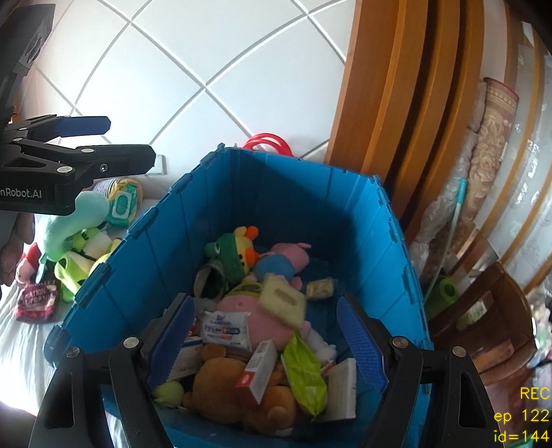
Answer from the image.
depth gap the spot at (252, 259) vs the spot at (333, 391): 9.8 inches
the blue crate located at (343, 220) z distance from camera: 23.7 inches
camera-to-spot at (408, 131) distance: 24.2 inches
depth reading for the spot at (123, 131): 26.7 inches
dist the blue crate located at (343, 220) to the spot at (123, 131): 33.9 inches
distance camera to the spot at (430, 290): 36.3 inches
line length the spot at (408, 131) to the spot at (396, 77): 7.8 inches
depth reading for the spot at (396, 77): 18.9 inches
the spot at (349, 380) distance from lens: 10.8 inches
